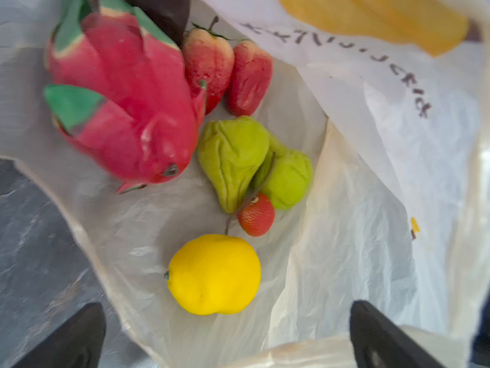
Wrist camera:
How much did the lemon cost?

Can't tell from the photo.

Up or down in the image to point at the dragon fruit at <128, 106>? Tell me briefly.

Needs to go up.

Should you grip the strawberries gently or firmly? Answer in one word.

Gently

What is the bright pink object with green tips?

A dragon fruit.

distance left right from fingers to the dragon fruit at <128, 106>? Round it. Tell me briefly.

My estimate is 5 centimeters left.

